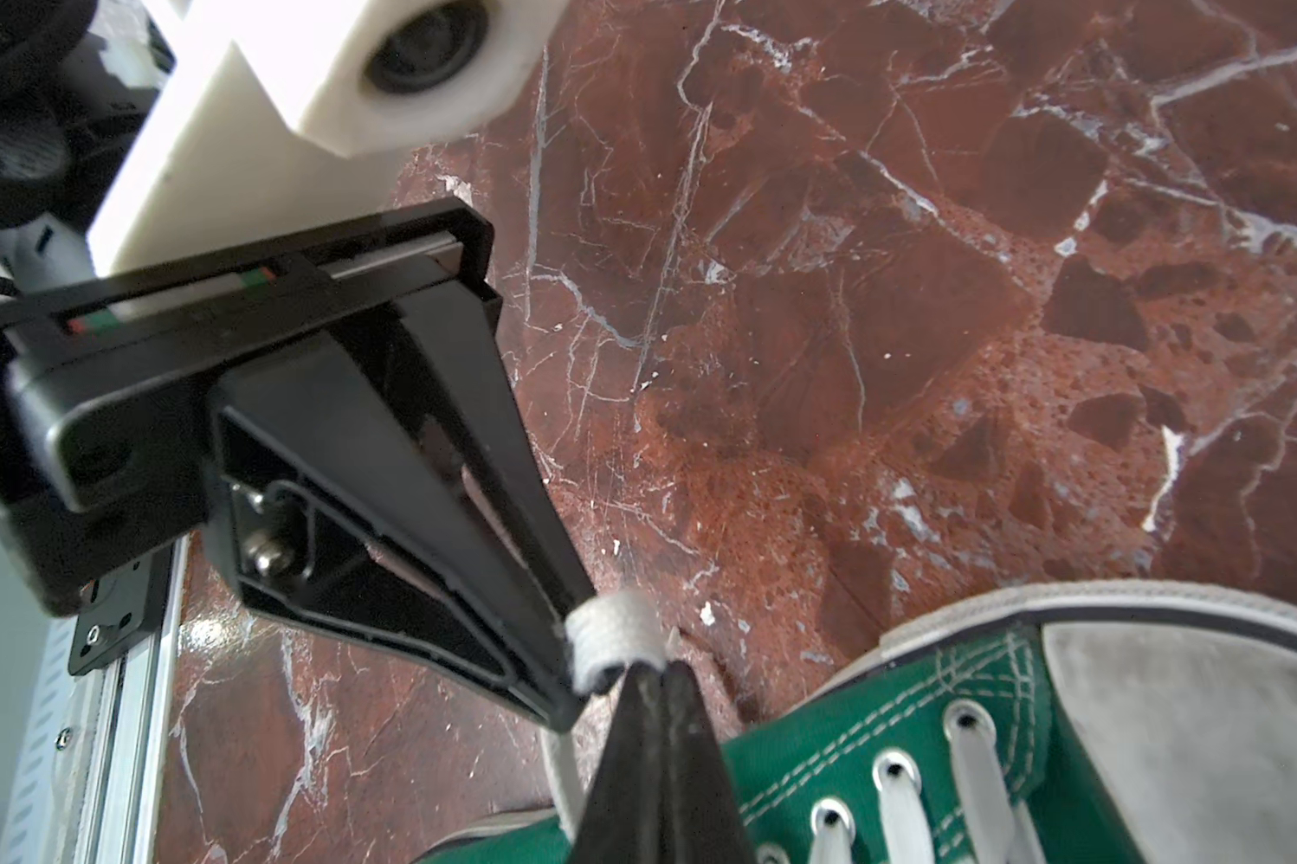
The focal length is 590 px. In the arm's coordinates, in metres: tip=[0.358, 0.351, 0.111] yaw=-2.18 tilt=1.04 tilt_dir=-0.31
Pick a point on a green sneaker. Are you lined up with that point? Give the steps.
Green sneaker: pixel (1068, 725)
Going straight down, the gripper lands at: (798, 689)
Error right in the image ≈ 0.063 m
Error up in the image ≈ -0.008 m
Image right, in the arm's axes = (cos(yaw), sin(yaw)) = (cos(-2.18), sin(-2.18)) = (-0.572, -0.820)
Image up, in the arm's axes = (-sin(yaw), cos(yaw)) = (0.820, -0.572)
Move = error right * image right + error up * image up = 0.063 * (-0.572, -0.820) + (-0.008) * (0.820, -0.572) = (-0.043, -0.047) m
Target = tip + move = (0.358, 0.351) + (-0.043, -0.047) = (0.315, 0.304) m
Length of the move = sqrt((-0.043)^2 + (-0.047)^2) = 0.064 m
Lined up (within 0.02 m)? 0.064 >= 0.02, so no
